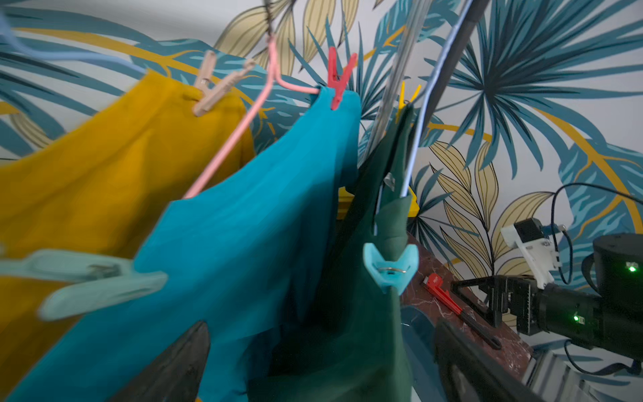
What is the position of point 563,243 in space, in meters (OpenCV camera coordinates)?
(0.552, 0.092, 0.511)

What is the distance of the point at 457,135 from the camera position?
0.630 metres

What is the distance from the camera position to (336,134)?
0.931 ft

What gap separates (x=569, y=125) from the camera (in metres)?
0.453

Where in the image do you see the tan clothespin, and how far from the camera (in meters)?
[218,89], 0.222 meters

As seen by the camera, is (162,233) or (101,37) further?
(101,37)

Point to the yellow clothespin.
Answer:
[402, 103]

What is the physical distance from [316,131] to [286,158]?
0.053m

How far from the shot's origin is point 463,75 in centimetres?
57.9

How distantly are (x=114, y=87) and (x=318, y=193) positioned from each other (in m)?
0.375

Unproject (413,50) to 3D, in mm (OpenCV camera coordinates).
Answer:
(275, -417, 667)

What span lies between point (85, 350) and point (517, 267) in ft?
2.670

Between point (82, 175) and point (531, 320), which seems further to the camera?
point (531, 320)

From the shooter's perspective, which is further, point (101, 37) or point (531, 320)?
point (101, 37)

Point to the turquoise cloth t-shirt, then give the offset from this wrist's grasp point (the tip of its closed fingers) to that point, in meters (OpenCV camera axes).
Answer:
(226, 244), offset (-0.074, -0.018, 0.082)

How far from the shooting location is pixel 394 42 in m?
0.655

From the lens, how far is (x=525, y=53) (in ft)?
1.563

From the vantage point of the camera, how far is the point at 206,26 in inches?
15.44

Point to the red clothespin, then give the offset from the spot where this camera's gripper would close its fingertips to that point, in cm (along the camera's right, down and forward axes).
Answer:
(339, 81), offset (1.9, -16.9, 14.5)

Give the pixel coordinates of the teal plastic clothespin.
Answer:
(389, 268)

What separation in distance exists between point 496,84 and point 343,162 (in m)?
0.466

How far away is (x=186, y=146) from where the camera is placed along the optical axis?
22.2 cm

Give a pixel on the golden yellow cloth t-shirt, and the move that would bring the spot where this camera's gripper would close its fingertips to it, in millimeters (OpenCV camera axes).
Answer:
(87, 166), offset (-143, -70, 42)
